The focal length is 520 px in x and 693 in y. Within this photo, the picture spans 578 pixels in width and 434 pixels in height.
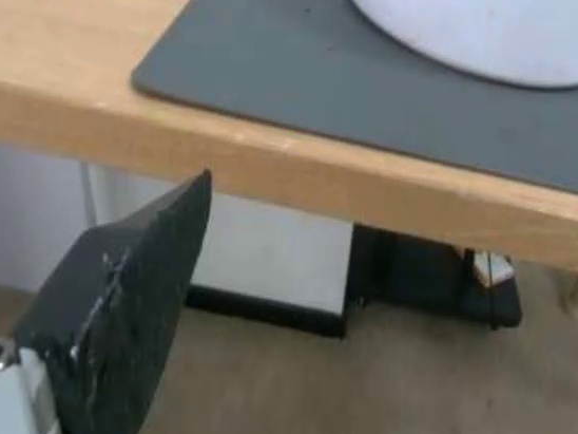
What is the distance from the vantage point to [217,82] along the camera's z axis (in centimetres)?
27.1

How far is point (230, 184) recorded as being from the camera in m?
0.264

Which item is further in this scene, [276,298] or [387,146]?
[276,298]

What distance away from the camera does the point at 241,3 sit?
13.20 inches

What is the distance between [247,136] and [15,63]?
0.120 meters

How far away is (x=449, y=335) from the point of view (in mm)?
1230

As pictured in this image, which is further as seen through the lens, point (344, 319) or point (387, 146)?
point (344, 319)

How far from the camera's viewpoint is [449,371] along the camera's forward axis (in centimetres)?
115.5

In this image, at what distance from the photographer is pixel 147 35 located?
304 millimetres

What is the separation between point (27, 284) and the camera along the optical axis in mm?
1235

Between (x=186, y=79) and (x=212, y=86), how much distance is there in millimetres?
14

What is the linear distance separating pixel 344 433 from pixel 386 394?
0.401ft

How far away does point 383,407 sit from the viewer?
1092 millimetres

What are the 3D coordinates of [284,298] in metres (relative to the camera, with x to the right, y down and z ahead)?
(-0.006, 0.141, 1.215)

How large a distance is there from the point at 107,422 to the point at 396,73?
0.781 ft

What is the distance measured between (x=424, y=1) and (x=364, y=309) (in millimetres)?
1024

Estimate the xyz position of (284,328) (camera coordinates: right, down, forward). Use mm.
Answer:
(-6, 195, 1221)

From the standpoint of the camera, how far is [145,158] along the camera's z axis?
10.56 inches

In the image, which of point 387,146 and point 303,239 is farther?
point 303,239

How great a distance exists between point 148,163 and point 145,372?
0.179 m

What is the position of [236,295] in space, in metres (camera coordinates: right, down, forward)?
(-0.115, 0.135, 1.227)
